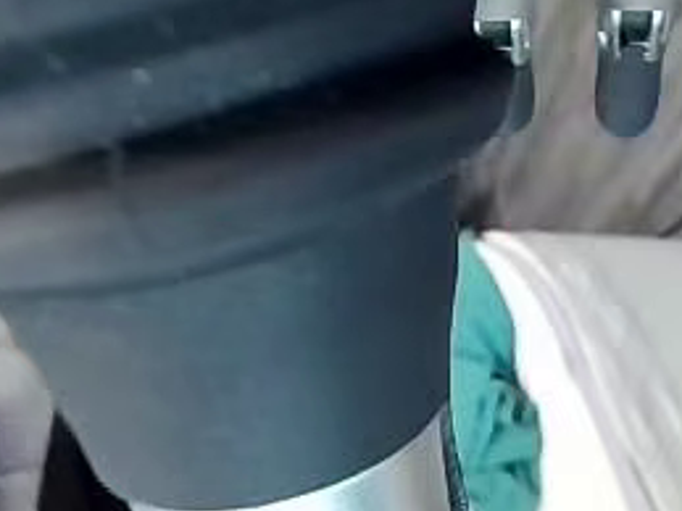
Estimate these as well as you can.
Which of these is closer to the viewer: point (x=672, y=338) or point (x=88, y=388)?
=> point (x=88, y=388)
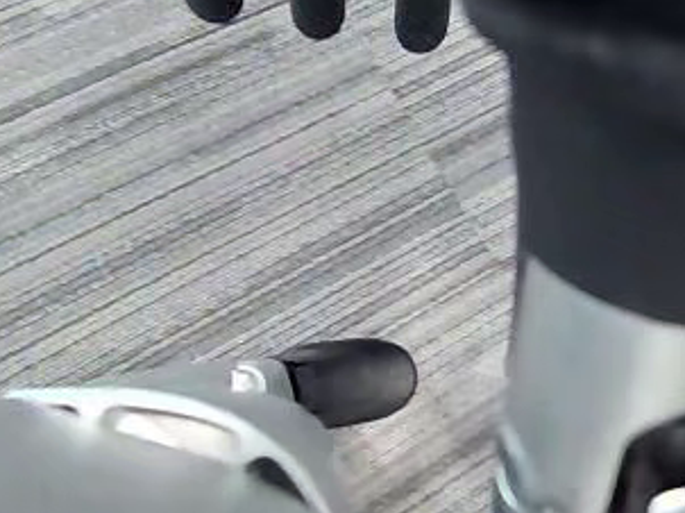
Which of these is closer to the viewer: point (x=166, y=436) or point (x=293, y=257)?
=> point (x=166, y=436)
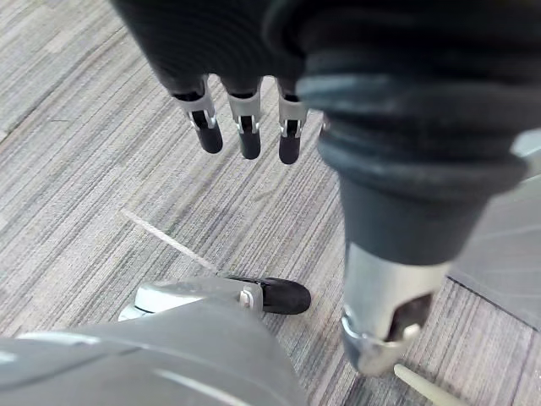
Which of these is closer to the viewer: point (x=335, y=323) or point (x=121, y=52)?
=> point (x=335, y=323)
